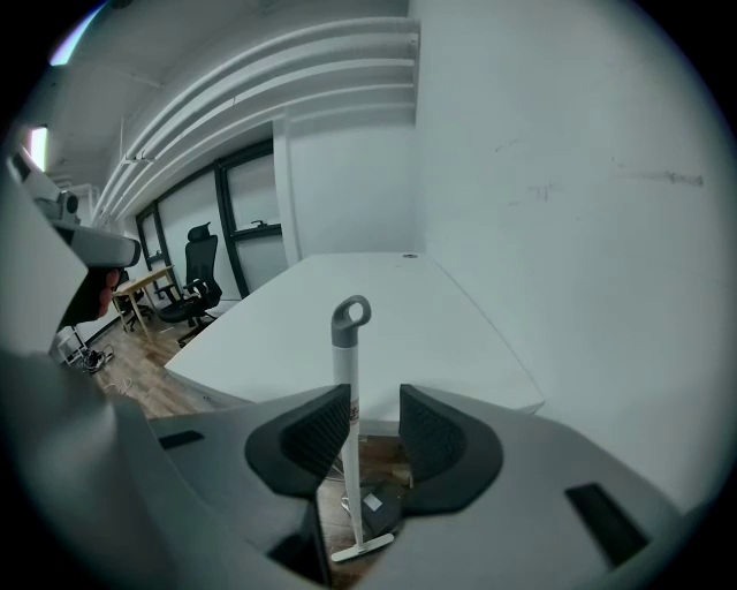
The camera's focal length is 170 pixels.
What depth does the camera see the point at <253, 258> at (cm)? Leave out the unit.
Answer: 177.0
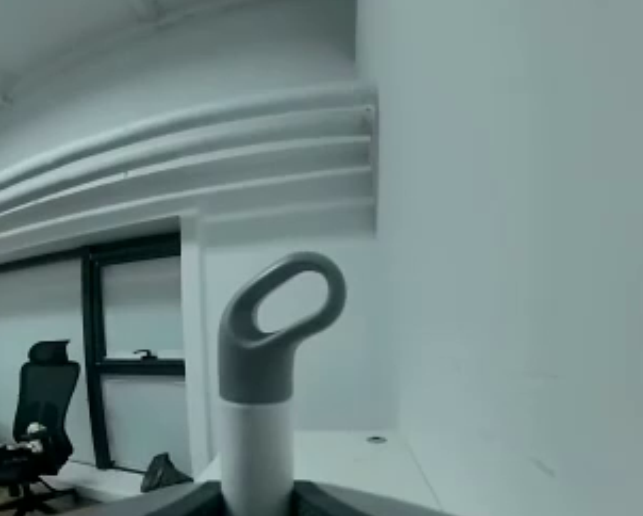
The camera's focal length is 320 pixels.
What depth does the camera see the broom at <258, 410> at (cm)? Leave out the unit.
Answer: 8.5
